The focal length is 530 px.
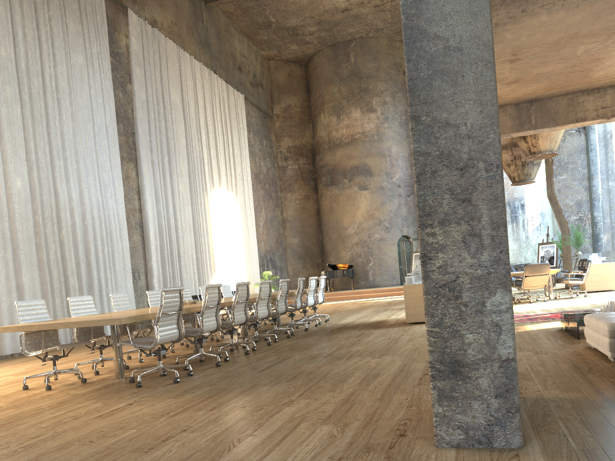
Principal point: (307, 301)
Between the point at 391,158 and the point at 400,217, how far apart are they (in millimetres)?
2690

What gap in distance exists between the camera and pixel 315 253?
26.2 metres

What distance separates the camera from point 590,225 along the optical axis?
15.2 meters

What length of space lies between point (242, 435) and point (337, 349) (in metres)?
3.77

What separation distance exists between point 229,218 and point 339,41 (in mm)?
10715

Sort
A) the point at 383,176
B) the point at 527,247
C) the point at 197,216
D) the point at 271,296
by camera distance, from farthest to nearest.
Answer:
the point at 383,176 > the point at 527,247 > the point at 197,216 > the point at 271,296

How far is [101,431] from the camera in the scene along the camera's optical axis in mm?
3847

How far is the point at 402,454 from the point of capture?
2.81m

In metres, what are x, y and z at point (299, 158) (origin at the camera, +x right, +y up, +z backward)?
(-0.37, 7.02, -25.76)

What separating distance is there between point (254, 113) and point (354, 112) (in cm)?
451

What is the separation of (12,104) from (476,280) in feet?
35.0

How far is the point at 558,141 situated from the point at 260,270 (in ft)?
40.7

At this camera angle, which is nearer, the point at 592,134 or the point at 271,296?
the point at 271,296

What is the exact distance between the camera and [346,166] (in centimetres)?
2425

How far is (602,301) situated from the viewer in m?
10.8

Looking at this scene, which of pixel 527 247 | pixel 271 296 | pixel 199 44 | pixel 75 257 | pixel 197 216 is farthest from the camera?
pixel 527 247

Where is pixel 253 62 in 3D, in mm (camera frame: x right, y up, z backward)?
(-2389, 10542, -23199)

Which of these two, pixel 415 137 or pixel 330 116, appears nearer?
pixel 415 137

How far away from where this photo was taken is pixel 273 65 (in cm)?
2523

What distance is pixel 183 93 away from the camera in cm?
1665

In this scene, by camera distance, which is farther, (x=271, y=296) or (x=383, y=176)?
(x=383, y=176)

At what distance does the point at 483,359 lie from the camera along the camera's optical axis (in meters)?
2.77

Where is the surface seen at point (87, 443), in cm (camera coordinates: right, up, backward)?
(-149, -96, -356)
